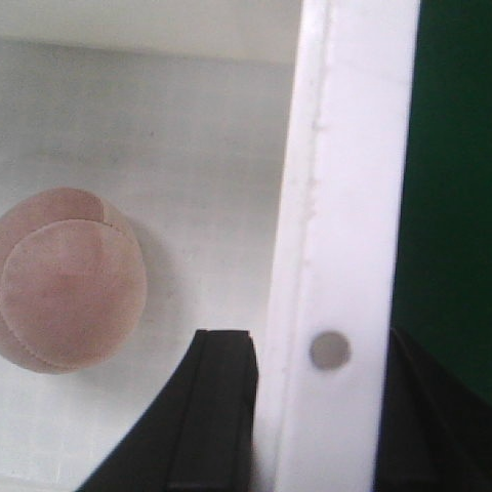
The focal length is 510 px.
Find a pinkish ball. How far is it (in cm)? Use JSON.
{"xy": [57, 277], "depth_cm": 22.1}
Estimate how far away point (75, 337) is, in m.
0.225
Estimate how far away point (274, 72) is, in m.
0.284
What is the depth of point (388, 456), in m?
0.076
